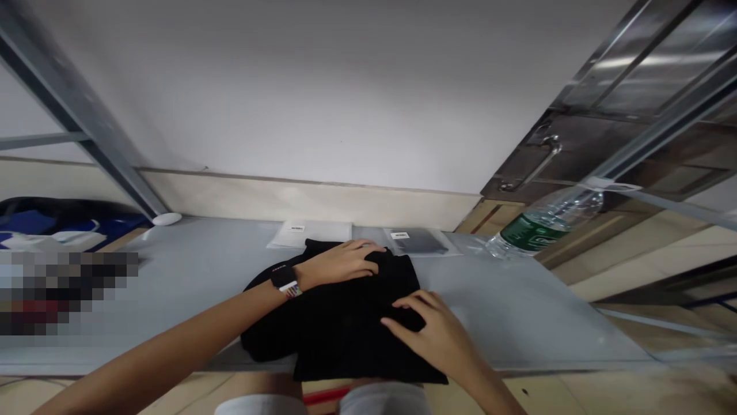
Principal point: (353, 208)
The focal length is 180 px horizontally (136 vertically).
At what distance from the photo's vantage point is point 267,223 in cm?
54.4

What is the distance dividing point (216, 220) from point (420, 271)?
1.980 feet

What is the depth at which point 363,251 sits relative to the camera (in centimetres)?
36.4

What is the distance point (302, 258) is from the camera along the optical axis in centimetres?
41.9

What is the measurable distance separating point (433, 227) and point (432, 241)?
78 millimetres

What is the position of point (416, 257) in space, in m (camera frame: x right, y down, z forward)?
(0.166, 0.171, 0.481)

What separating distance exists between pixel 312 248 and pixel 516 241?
0.530 meters

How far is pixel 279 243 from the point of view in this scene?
0.465 m

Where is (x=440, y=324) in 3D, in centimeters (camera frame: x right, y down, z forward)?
(13.0, 23.2, 27.3)

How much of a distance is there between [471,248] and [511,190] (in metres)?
0.314

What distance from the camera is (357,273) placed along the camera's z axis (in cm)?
34.9

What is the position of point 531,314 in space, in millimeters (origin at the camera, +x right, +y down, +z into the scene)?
(366, 290, 373)

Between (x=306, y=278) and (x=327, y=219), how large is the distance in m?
0.286

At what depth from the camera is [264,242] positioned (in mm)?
470

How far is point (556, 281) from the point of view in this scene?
48.2cm

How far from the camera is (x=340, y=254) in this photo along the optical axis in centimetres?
34.2

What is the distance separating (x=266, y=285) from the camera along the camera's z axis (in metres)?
0.268

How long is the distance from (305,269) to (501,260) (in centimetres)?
55.0
